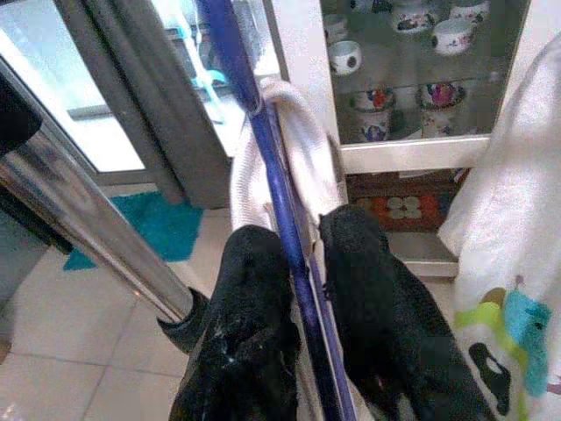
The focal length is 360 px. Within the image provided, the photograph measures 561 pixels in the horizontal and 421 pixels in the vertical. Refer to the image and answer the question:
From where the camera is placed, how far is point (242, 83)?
0.242ft

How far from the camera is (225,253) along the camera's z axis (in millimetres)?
88

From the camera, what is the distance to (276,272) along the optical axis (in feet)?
0.27

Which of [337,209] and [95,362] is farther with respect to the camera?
[95,362]

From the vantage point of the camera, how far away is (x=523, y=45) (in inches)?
18.25

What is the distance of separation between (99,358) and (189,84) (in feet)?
2.38

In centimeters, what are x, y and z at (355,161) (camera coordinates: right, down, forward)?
(14.0, -8.4, 67.6)

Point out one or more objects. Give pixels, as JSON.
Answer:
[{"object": "purple-blue hanger", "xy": [279, 186]}]

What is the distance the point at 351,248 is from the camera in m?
0.08

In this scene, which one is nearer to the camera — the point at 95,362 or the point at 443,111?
the point at 443,111

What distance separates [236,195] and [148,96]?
87.4cm

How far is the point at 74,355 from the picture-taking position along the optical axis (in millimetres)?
886

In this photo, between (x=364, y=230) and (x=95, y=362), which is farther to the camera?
(x=95, y=362)

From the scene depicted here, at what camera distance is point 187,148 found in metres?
1.04

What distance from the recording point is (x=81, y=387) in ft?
2.77

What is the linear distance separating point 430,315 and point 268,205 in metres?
0.06

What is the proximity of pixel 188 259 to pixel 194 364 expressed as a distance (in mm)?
1069

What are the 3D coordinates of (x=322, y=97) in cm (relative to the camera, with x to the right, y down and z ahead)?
(6.4, -17.3, 57.0)
